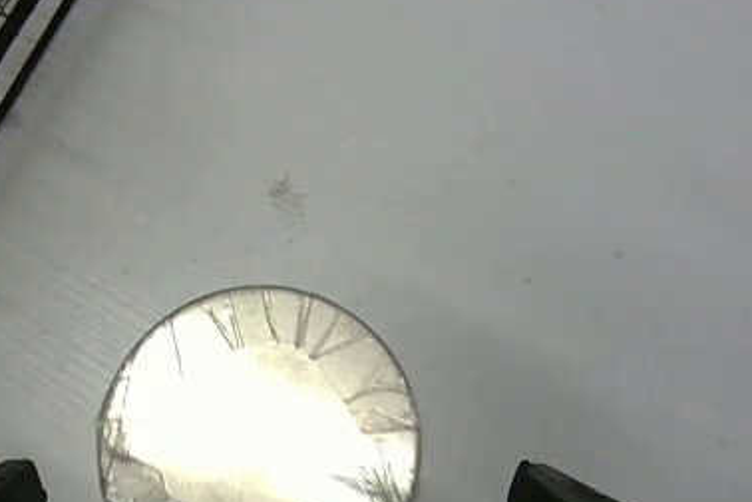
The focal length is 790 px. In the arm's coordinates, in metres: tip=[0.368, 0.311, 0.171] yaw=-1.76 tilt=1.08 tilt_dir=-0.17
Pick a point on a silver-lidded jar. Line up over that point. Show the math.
Silver-lidded jar: pixel (259, 447)
Going straight down, the gripper lands at: (273, 482)
Gap right in the picture: about -0.002 m
Gap up in the picture: about 0.008 m
Picture right, in the arm's axes = (cos(yaw), sin(yaw)) = (cos(-1.76), sin(-1.76)) = (-0.188, -0.982)
Picture up, in the arm's axes = (-sin(yaw), cos(yaw)) = (0.982, -0.188)
Move = gap right * picture right + gap up * picture up = -0.002 * (-0.188, -0.982) + 0.008 * (0.982, -0.188) = (0.008, 0.000) m
Goal = tip + move = (0.368, 0.311) + (0.008, 0.000) = (0.376, 0.311) m
Distance to move = sqrt(0.008^2 + 0.000^2) = 0.008 m
Lined up to begin with (within 0.02 m)? 0.008 < 0.02, so yes
